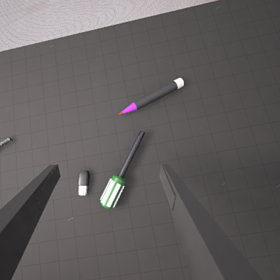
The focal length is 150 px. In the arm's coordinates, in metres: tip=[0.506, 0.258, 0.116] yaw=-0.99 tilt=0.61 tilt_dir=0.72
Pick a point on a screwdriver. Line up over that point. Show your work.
Screwdriver: pixel (118, 180)
Where the gripper would land, going straight down: (121, 167)
Error right in the image ≈ -0.004 m
Error up in the image ≈ -0.019 m
Image right, in the arm's axes = (cos(yaw), sin(yaw)) = (cos(-0.99), sin(-0.99)) = (0.549, -0.836)
Image up, in the arm's axes = (-sin(yaw), cos(yaw)) = (0.836, 0.549)
Move = error right * image right + error up * image up = -0.004 * (0.549, -0.836) + (-0.019) * (0.836, 0.549) = (-0.018, -0.007) m
Target = tip + move = (0.506, 0.258) + (-0.018, -0.007) = (0.488, 0.251) m
Length of the move = sqrt((-0.018)^2 + (-0.007)^2) = 0.019 m
Already lined up (within 0.02 m)? 0.019 < 0.02, so yes
